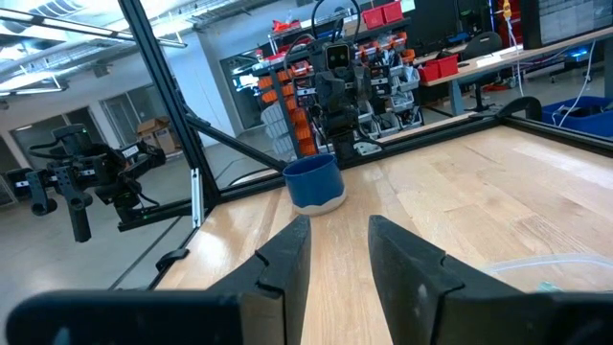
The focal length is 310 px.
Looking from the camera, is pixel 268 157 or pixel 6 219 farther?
pixel 6 219

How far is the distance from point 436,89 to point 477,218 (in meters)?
2.31

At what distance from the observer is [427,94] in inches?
96.92

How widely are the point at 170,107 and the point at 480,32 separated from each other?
13.979 ft

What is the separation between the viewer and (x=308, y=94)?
0.59 m

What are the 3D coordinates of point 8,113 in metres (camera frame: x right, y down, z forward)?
(-4.613, -0.935, 4.724)

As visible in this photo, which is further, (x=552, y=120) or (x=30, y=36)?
(x=30, y=36)

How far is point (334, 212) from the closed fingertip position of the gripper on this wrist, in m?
0.44

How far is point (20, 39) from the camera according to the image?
147.40 inches

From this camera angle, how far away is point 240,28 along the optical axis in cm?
511.5

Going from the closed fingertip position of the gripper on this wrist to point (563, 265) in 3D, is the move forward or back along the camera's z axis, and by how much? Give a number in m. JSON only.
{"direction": "forward", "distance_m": 0.185}

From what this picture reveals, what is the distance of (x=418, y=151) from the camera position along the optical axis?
27.83 inches

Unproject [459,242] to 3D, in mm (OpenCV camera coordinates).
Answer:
(181, 82, 371)

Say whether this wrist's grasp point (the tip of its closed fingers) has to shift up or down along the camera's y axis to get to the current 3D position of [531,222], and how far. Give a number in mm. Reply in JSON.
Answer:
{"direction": "down", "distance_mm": 39}

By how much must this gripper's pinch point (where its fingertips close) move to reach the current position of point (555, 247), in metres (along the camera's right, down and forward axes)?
(0.246, 0.058, 0.210)

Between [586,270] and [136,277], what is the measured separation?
2810 millimetres

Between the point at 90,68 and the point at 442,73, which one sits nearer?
the point at 442,73

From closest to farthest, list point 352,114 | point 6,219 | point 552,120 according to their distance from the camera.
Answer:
point 352,114 → point 552,120 → point 6,219

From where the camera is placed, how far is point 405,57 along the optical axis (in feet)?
6.73

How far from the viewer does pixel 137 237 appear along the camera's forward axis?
124.71 inches

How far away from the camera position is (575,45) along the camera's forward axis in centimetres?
198.9

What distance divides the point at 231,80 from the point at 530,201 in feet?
17.76

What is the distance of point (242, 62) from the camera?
5.24 metres

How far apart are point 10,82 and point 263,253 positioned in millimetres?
6218

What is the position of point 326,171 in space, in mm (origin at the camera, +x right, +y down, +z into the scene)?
(30, -6, 534)

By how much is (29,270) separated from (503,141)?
167.68 inches

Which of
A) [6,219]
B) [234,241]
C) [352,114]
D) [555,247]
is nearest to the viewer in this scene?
[555,247]
